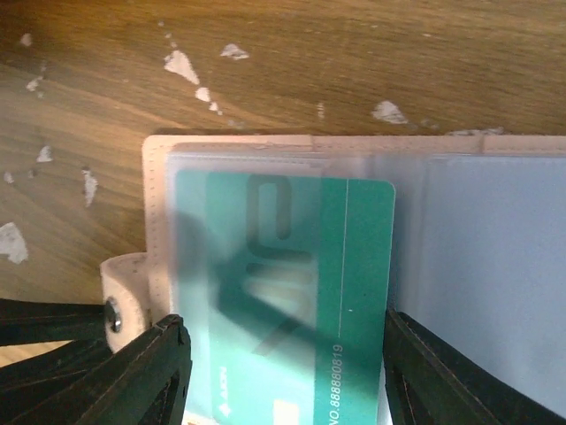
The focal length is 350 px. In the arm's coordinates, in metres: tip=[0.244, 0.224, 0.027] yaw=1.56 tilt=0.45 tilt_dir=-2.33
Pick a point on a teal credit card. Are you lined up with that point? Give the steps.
Teal credit card: at (281, 274)
Going straight down, the gripper lands at: (291, 325)
Offset right in the picture ≈ -0.003 m
Offset up in the picture ≈ 0.015 m
Picture right, in the arm's axes = (cos(yaw), sin(yaw)) = (cos(1.56), sin(1.56)) = (0.011, 1.000)
Picture up, in the arm's axes = (-sin(yaw), cos(yaw)) = (-1.000, 0.011)
Move = offset right × picture right + offset up × picture up = -0.003 × (0.011, 1.000) + 0.015 × (-1.000, 0.011) = (-0.015, -0.003) m
Goal = tip + move = (0.244, 0.224) + (-0.015, -0.003) = (0.229, 0.221) m
Distance to move = √((-0.015)² + (-0.003)²) = 0.015 m
Lined up (within 0.02 m)? 0.015 < 0.02, so yes
